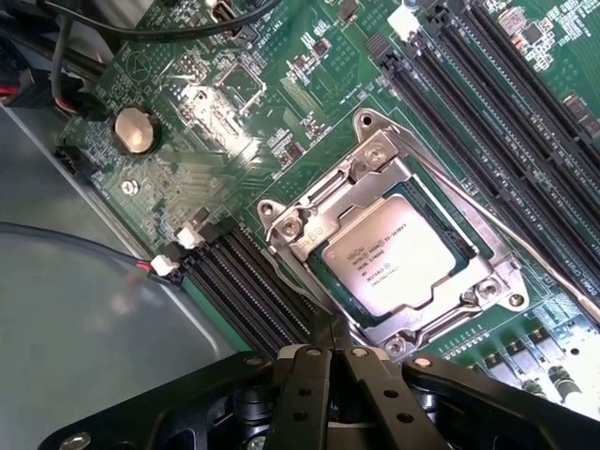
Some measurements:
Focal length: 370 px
Operator: For this image, determine the depth of the cpu at (398, 257). Give it in centimetres.
Robot: 14.9
Operator: For this image, determine the depth of the motherboard at (235, 121). Give it in centimetres.
Robot: 15.9
Operator: For this image, determine the depth of point (198, 203). Give it in centimetres.
Robot: 17.3
Operator: For this image, determine the depth of point (472, 53). Give it in centimetres.
Robot: 12.9
Operator: For this image, determine the depth of point (398, 284). Give it in centimetres.
Robot: 15.2
Operator: For this image, determine the depth of point (416, 244). Give it in centimetres.
Robot: 14.6
